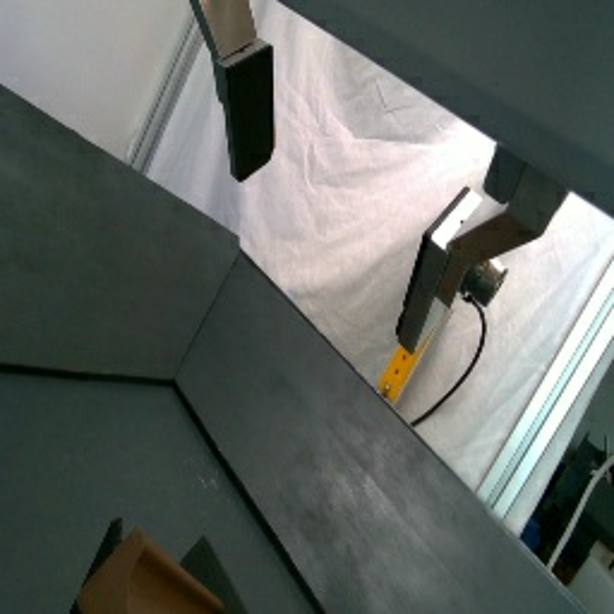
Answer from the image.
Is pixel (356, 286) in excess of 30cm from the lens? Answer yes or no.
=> yes
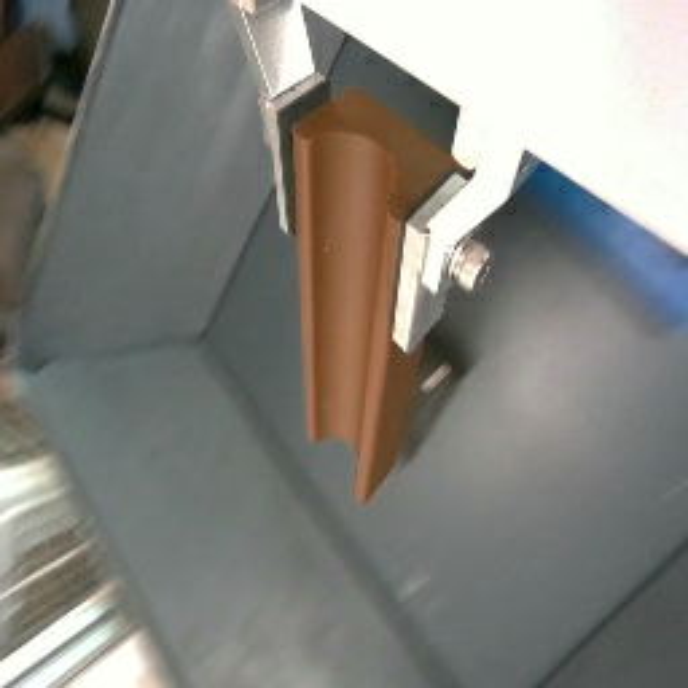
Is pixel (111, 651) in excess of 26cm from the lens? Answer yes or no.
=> yes
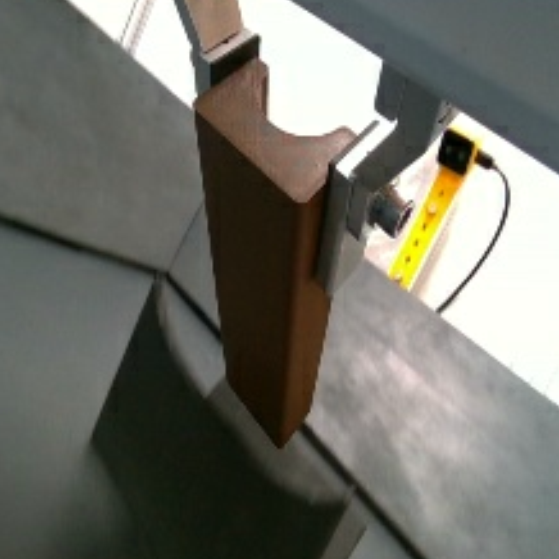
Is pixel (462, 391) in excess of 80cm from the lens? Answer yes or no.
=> no
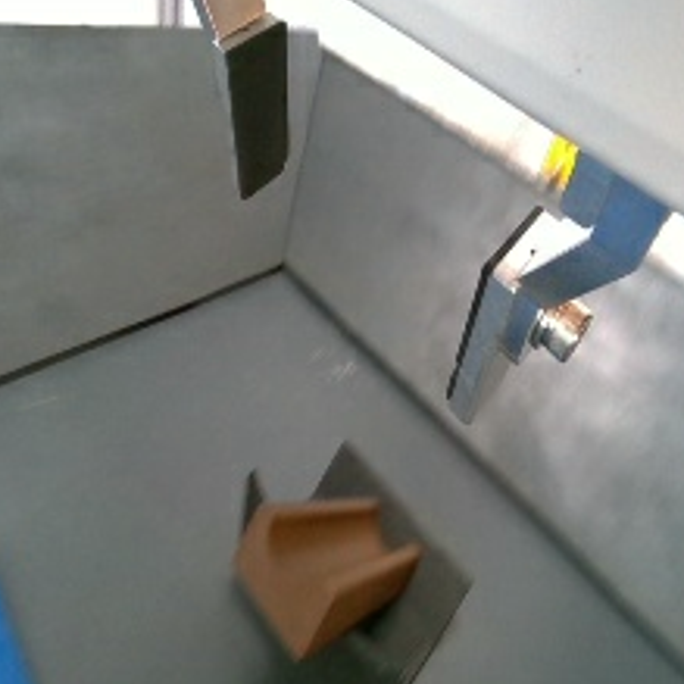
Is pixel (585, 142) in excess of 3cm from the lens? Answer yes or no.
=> yes
